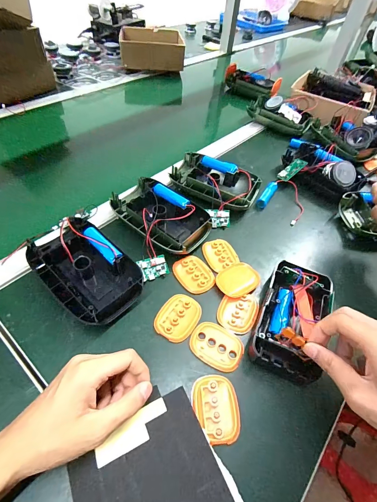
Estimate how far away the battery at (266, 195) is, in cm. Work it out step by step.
Edges: (276, 182), (257, 209)
Real span ≈ 6.2 cm
Span in pixels = √((276 − 257)² + (209 − 182)²) = 33 px
Focal length ≈ 270 px
Depth = focal length × real span / span in pixels = 270 × 6.2 / 33 = 50.7 cm
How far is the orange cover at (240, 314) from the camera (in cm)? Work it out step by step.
Edges: (216, 314), (257, 314)
Real span ≈ 5.4 cm
Span in pixels = 257 − 216 = 41 px
Depth = focal length × real span / span in pixels = 270 × 5.4 / 41 = 35.6 cm
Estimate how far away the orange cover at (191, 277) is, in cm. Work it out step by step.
Edges: (180, 259), (207, 291)
Real span ≈ 6.1 cm
Span in pixels = √((207 − 180)² + (291 − 259)²) = 42 px
Depth = focal length × real span / span in pixels = 270 × 6.1 / 42 = 39.2 cm
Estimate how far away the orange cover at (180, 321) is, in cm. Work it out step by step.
Edges: (192, 297), (164, 337)
Real span ≈ 6.2 cm
Span in pixels = √((192 − 164)² + (337 − 297)²) = 49 px
Depth = focal length × real span / span in pixels = 270 × 6.2 / 49 = 34.2 cm
